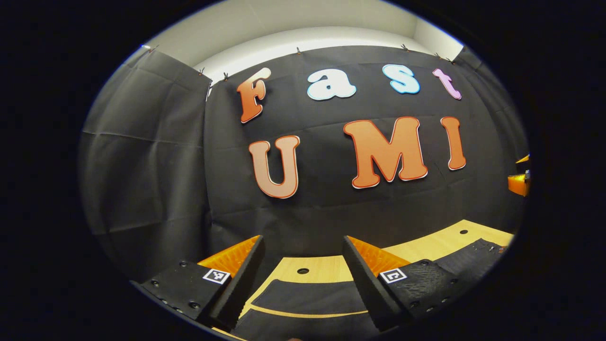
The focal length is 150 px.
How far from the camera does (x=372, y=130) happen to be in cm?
55.8

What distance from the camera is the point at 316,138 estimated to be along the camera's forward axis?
0.611 meters

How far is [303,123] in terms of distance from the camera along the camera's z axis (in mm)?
620

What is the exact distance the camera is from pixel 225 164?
69.2 cm

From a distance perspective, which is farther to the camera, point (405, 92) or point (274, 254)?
point (274, 254)

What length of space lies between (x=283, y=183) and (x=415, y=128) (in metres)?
0.680

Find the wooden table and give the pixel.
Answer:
[441,246]

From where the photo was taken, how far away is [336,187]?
2.048 feet

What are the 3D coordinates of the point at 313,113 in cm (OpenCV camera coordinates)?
(4.4, -29.9, 60.8)

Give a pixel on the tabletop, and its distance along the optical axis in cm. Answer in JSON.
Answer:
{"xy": [303, 270], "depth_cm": 57.7}

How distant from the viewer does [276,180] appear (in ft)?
2.240

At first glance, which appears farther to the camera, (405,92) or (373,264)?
(405,92)

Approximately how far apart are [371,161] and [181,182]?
84.3cm

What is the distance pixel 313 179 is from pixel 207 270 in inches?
23.23

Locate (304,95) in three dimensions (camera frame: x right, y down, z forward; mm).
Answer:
(7, -410, 614)

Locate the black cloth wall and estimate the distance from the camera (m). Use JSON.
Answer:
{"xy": [331, 208], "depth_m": 0.644}

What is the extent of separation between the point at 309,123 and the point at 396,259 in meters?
0.622

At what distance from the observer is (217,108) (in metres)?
0.681

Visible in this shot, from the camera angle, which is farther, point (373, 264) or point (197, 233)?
point (197, 233)

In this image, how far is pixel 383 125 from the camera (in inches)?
21.70
